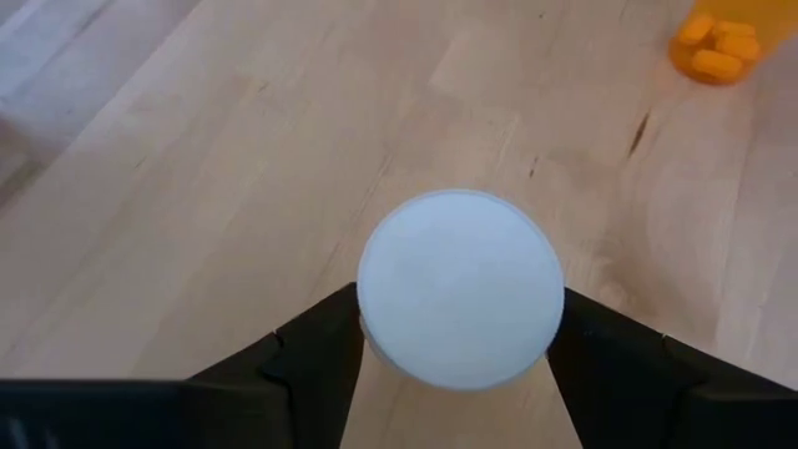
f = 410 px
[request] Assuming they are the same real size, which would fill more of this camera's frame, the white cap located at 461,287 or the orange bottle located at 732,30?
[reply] the white cap
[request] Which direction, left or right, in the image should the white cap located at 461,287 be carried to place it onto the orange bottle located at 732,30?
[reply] right
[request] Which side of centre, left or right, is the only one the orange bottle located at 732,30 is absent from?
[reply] left
